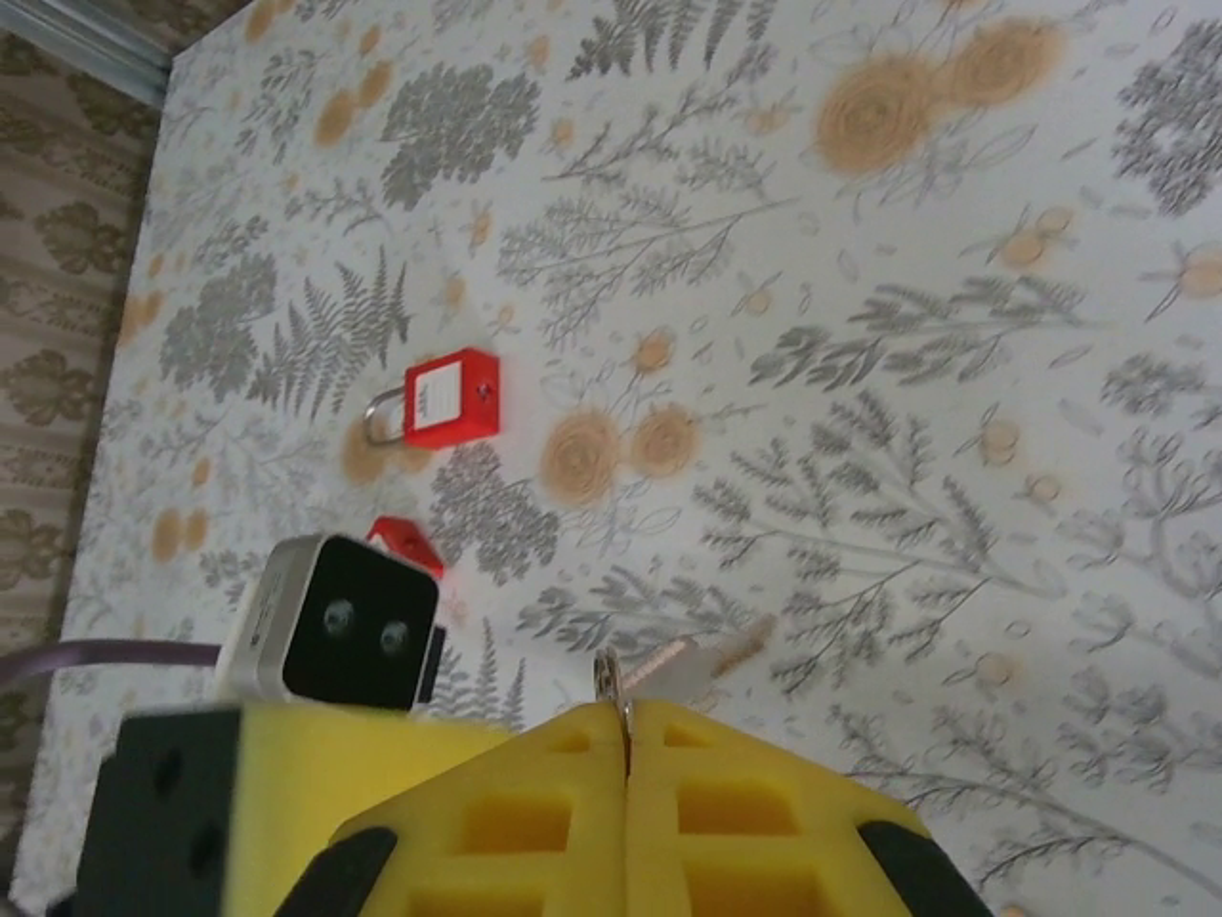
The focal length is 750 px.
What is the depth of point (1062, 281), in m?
0.224
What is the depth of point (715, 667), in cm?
26.5
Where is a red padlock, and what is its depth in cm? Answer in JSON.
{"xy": [451, 392], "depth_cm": 34.2}
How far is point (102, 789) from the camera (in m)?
0.112
